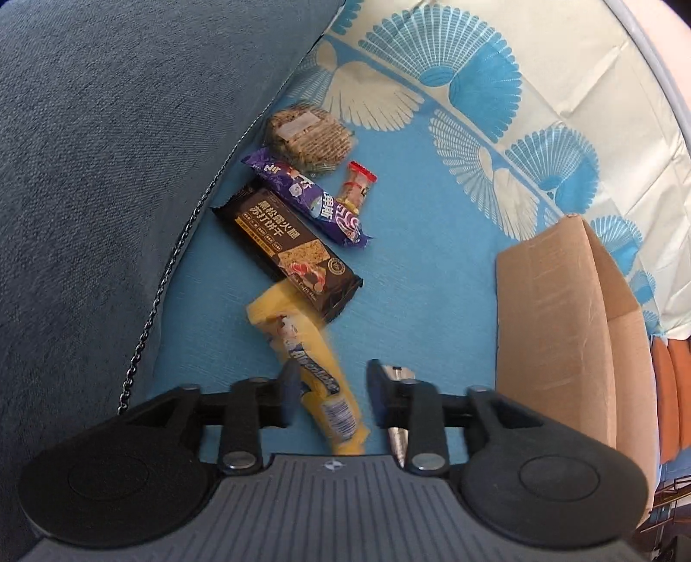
**whether point (417, 325) is farther from the viewer than point (442, 492)
(yes/no)**
yes

**Tell me the distance from the viewpoint to point (538, 71). Measure in inches.**
Around 13.7 in.

**Say which is nearer to the lens: point (138, 232) or point (370, 312).**
Point (138, 232) is closest.

**is point (514, 279) nearer to camera compared to point (445, 533)
(yes/no)**
no

**How far apart are point (370, 312) and point (138, 232) in real space, point to point in inches?**
Estimated: 7.5 in.

